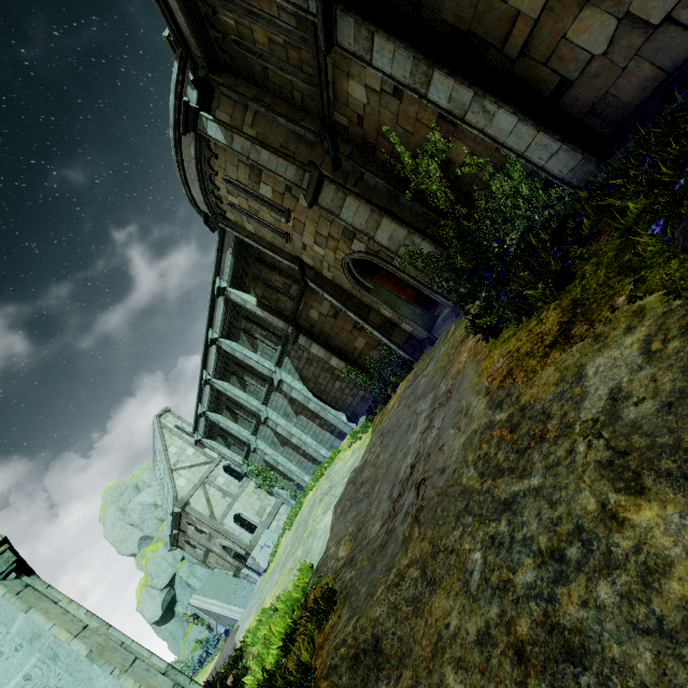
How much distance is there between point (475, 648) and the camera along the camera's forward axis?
2488mm

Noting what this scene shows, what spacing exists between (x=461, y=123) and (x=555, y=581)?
21.5ft

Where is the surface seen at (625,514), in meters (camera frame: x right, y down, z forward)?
(1.65, 1.00, 2.02)

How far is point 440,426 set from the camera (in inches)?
232

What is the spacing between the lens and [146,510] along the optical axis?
36.5 metres

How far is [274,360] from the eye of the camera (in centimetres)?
1897

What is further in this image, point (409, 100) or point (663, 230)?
point (409, 100)

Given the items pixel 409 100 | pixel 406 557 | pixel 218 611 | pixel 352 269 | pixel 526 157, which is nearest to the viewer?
pixel 406 557

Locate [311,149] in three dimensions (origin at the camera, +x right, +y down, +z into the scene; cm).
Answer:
(-93, -549, 973)

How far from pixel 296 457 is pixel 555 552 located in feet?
72.4

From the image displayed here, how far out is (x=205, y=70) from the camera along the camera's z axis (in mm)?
9477

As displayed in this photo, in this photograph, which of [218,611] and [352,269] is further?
[218,611]

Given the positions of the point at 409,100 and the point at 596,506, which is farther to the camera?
the point at 409,100

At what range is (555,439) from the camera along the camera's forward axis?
113 inches

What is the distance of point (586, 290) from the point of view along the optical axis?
3725 millimetres

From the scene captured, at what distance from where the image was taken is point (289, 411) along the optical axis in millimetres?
20828

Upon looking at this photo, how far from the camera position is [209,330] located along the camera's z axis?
1969 cm

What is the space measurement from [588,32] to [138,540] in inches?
1860

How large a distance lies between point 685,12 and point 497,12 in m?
2.12

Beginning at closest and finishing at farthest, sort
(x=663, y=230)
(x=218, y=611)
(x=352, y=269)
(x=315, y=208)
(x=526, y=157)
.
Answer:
(x=663, y=230), (x=526, y=157), (x=315, y=208), (x=352, y=269), (x=218, y=611)

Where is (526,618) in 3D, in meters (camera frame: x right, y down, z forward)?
(1.20, 1.80, 2.26)

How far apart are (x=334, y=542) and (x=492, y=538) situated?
6.10 m

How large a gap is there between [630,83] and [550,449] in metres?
5.01
